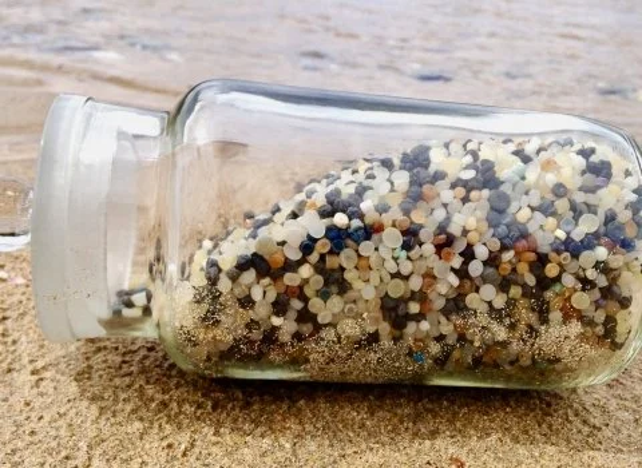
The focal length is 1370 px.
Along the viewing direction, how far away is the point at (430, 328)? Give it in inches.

Maybe 13.2 in.

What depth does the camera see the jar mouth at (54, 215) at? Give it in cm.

Close to 32.6 cm.

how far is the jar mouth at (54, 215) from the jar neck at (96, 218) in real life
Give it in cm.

It comes to 1.0 cm.

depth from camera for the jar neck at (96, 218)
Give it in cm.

The camera is 33.0 cm from the jar neck at (96, 218).

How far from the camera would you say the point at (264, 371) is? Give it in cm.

34.4 cm or so.

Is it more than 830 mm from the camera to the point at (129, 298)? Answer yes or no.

no

